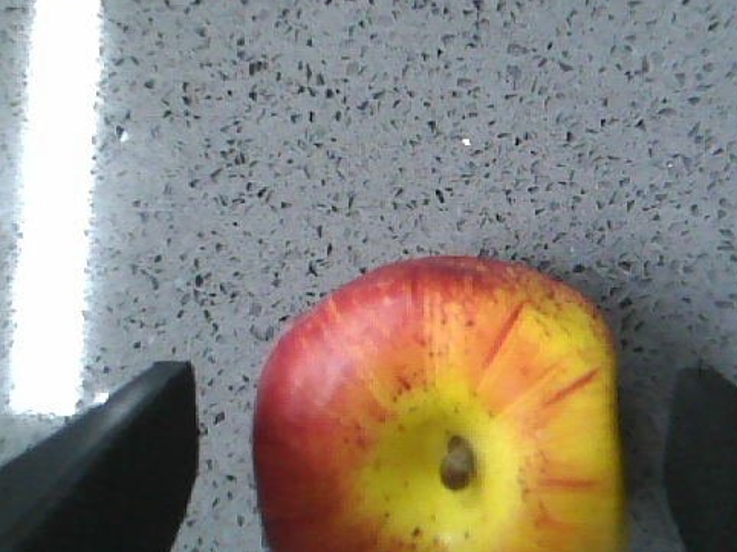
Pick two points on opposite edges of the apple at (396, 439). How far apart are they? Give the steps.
True size ≈ 5.6 cm
Opposite edges: (254, 439), (618, 439)
Size in the image = 618 - 254 = 364 px
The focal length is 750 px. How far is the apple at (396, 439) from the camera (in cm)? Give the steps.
Distance = focal length * true size / size in the image = 750 * 5.6 / 364 = 11.5 cm
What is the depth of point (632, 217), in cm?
17.2
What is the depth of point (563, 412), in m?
0.111
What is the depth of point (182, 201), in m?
0.177
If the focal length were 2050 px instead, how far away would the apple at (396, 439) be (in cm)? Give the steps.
Distance = focal length * true size / size in the image = 2050 * 5.6 / 364 = 31.5 cm
